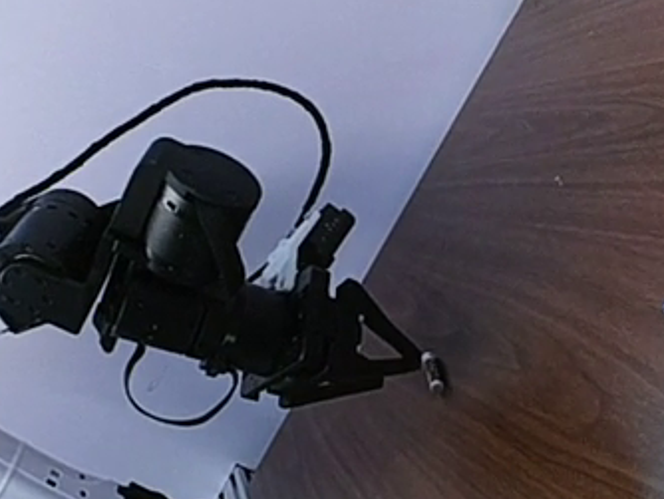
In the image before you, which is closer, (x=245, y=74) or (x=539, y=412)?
(x=539, y=412)

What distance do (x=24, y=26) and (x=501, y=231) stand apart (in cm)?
56.3

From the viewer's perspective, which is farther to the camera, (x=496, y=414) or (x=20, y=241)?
(x=496, y=414)

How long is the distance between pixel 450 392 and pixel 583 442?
0.150 meters

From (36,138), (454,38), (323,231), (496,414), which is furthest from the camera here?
(454,38)

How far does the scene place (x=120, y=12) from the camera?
712 mm

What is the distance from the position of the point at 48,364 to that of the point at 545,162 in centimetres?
57.6

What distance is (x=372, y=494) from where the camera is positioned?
0.483 meters

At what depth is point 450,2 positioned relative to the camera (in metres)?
0.806

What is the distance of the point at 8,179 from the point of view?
2.291ft

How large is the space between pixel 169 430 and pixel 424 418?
39.7 cm

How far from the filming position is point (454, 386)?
0.467 meters

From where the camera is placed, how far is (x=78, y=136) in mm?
714

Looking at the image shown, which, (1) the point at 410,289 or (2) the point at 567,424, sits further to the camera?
(1) the point at 410,289

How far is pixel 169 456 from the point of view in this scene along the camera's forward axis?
30.23 inches

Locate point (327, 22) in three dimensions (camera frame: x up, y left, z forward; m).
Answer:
(0.269, 0.007, 0.771)

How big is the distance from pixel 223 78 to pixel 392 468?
47.7 centimetres

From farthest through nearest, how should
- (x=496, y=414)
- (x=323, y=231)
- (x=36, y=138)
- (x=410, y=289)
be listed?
(x=36, y=138) → (x=410, y=289) → (x=323, y=231) → (x=496, y=414)

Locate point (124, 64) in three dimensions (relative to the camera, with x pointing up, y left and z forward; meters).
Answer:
(0.210, 0.233, 0.719)

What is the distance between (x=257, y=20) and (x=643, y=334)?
1.909ft

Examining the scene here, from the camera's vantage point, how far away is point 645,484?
10.70 inches

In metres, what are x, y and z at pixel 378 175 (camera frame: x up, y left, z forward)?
(0.087, -0.055, 0.799)

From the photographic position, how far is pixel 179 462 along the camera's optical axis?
771mm
